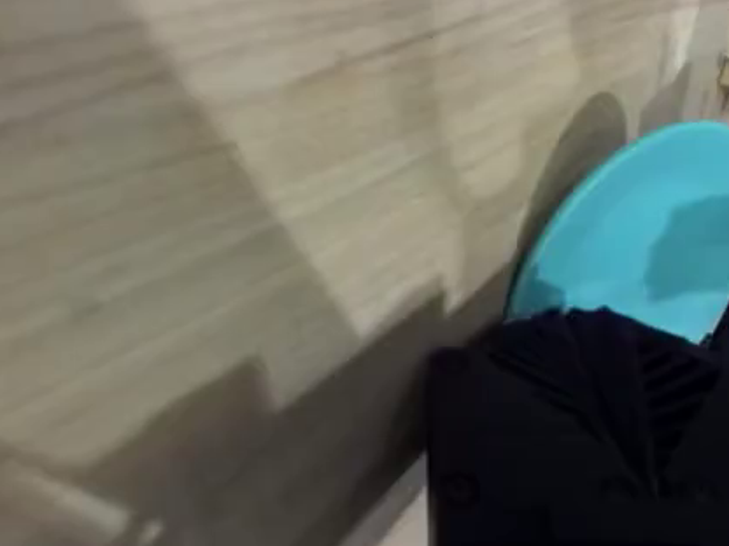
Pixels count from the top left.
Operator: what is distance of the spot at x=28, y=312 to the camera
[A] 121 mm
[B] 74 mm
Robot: B
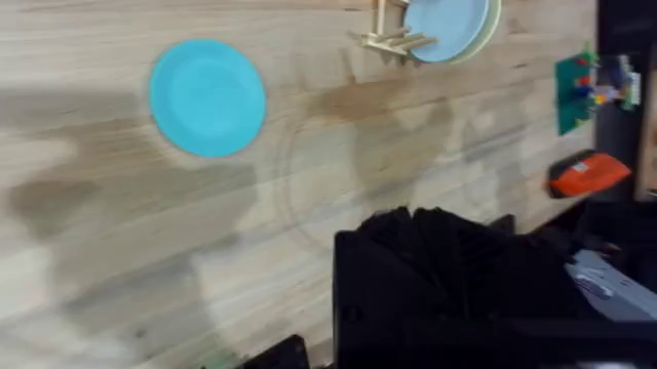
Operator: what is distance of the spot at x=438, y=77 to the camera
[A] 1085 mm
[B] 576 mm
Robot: B
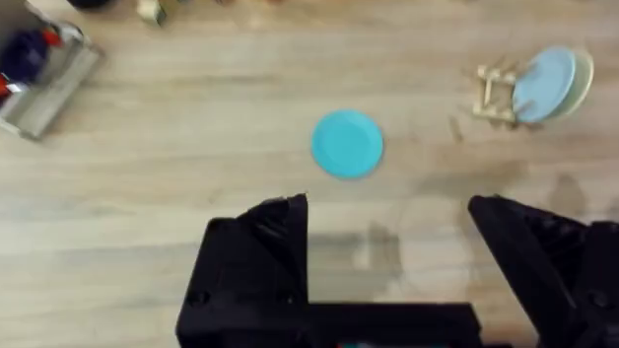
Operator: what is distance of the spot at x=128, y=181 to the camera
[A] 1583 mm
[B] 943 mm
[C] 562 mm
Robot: C
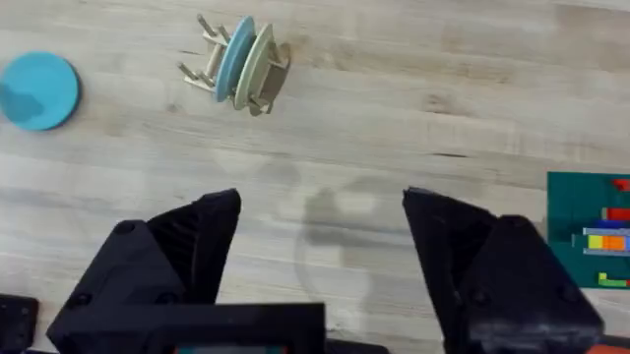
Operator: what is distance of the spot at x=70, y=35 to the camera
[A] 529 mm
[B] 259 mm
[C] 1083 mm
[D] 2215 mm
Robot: A
